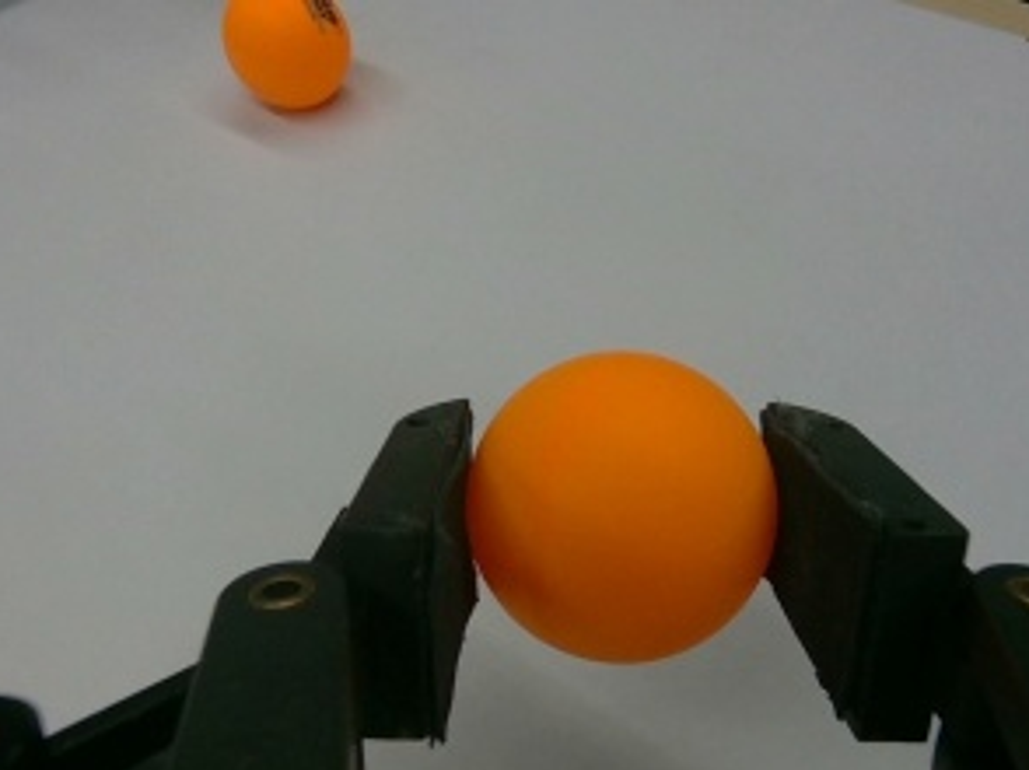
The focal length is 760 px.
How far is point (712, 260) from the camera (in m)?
0.22
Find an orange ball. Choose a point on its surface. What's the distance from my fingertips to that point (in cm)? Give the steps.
Where the fingertips would meet: at (615, 463), depth ≈ 11.2 cm
Orange ball: at (621, 505), depth ≈ 8.1 cm
Forward = object depth - fingertip depth = 8.1 - 11.2 = -3.1 cm
Right of the fingertips ≈ -0.2 cm
Down from the fingertips ≈ 0.3 cm
Straight-line distance = sqrt(forward^2 + right^2 + down^2) = sqrt((-3.1)^2 + (-0.2)^2 + 0.3^2) = 3.1 cm
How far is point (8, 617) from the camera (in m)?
0.15
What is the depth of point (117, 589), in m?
0.16
